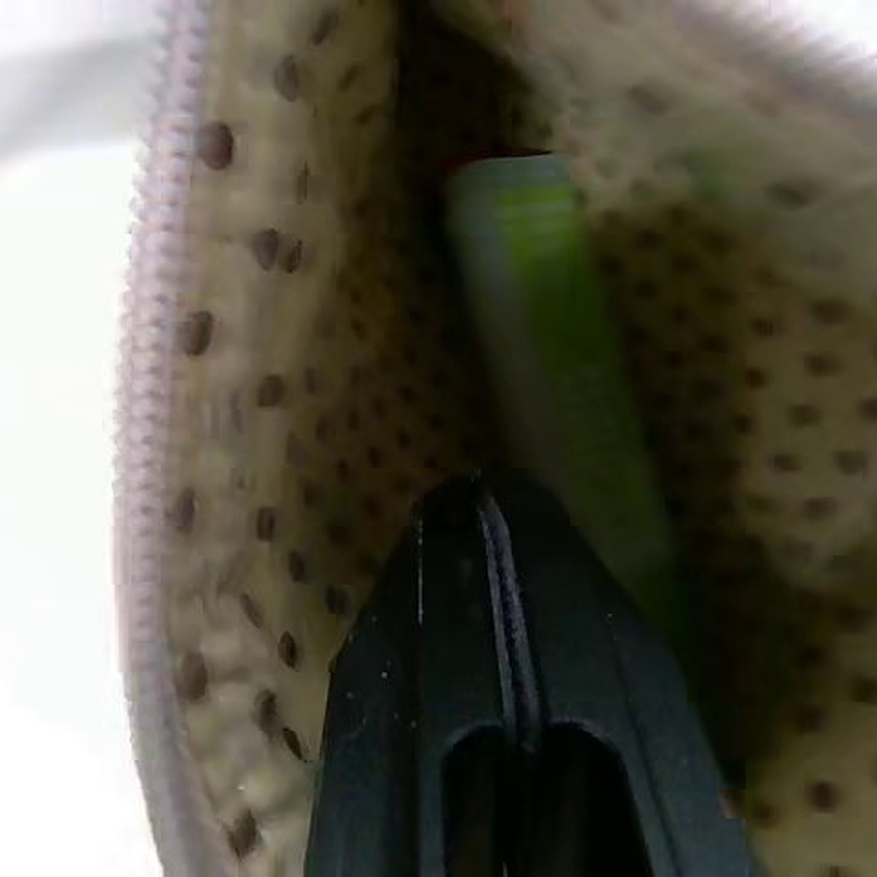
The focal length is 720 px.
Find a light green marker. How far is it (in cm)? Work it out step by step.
Location: (572, 386)
Edge pixels: (505, 430), (633, 393)
Size in the image = sqrt((633 - 505)^2 + (430 - 393)^2) = 133 px
Real size ≈ 2.3 cm
Depth = focal length * real size / size in the image = 720 * 2.3 / 133 = 12.5 cm
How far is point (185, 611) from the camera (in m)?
0.067
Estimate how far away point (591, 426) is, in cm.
12.0
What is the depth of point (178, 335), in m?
0.062
